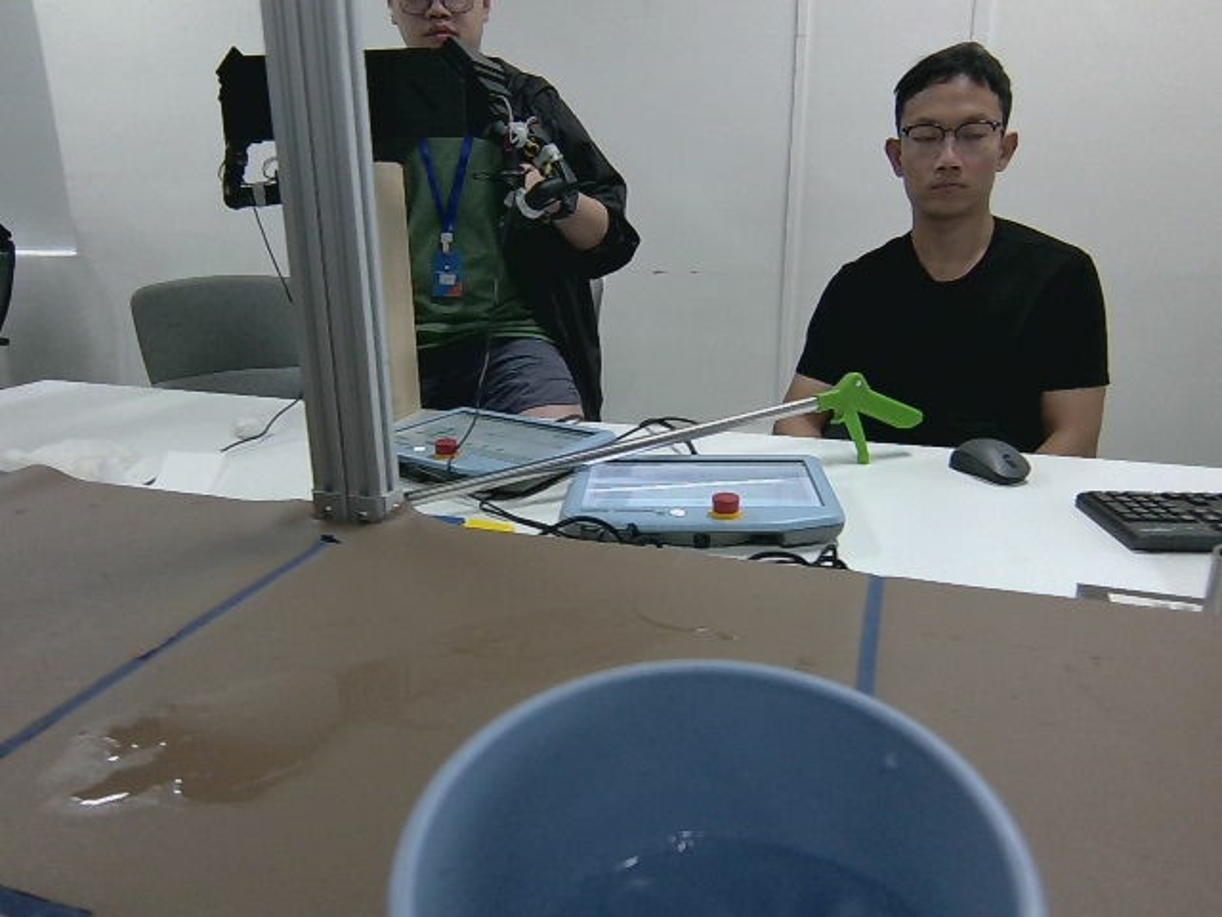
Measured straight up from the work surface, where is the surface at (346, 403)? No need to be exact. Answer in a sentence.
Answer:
Measured up from the work surface, the surface at (346, 403) is at 4 inches.
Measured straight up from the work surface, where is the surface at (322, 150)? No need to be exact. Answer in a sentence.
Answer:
Measured up from the work surface, the surface at (322, 150) is at 11 inches.
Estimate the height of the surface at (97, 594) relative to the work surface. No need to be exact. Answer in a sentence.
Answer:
Measured up from the work surface, the surface at (97, 594) is at 0 inches.
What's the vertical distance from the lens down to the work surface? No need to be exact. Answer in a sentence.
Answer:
The camera is 10 inches above the work surface.
